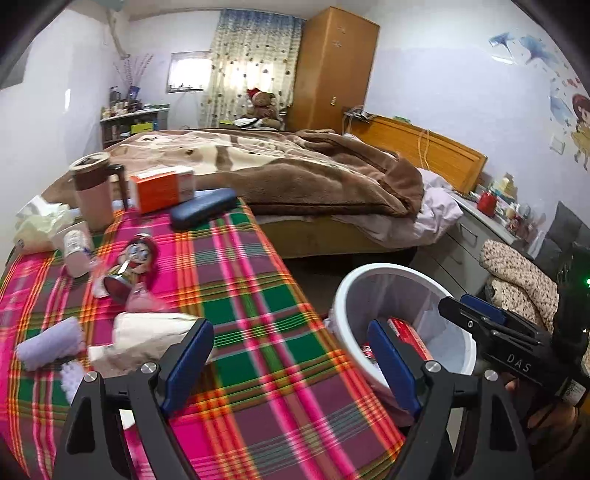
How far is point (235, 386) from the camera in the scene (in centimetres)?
17.9

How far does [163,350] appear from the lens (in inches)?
5.89

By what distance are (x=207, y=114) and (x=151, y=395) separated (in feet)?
9.03

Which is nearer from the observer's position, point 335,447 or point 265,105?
point 335,447

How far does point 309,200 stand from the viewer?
2.322ft

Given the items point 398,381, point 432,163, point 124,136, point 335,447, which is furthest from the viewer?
point 124,136

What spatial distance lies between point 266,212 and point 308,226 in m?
0.15

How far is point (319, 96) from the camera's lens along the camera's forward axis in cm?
167.1

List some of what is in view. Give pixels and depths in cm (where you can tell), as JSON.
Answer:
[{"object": "plaid counter", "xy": [239, 295], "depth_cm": 26.7}, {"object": "crumpled paper bag", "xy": [147, 338], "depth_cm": 14.5}, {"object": "orange box", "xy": [162, 188], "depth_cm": 36.5}, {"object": "jug", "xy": [94, 192]}, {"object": "dark case", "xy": [203, 212], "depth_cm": 37.3}, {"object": "doll", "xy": [138, 259], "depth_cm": 22.3}]

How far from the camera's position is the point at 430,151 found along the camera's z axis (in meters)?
1.14

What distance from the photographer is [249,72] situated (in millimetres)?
1883

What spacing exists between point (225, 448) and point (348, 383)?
0.13 m

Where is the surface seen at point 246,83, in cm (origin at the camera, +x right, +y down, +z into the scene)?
(-53.0, -198.9, 196.3)

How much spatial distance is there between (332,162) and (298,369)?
3.791 feet

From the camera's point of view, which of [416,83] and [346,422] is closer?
[346,422]

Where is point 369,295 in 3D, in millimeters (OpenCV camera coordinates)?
(131, 62, 375)

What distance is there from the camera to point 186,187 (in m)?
0.41

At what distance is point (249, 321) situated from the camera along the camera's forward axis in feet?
0.79
